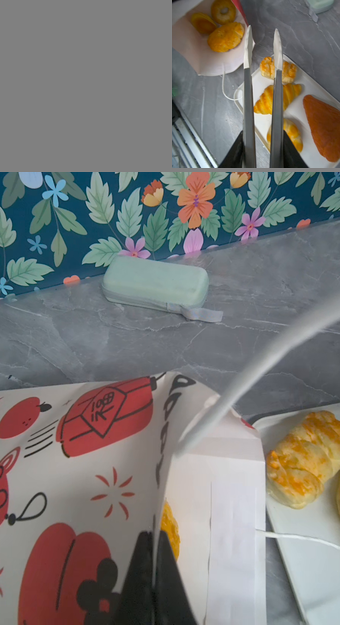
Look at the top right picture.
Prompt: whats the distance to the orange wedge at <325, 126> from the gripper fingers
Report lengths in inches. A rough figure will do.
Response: Distance is 7 in.

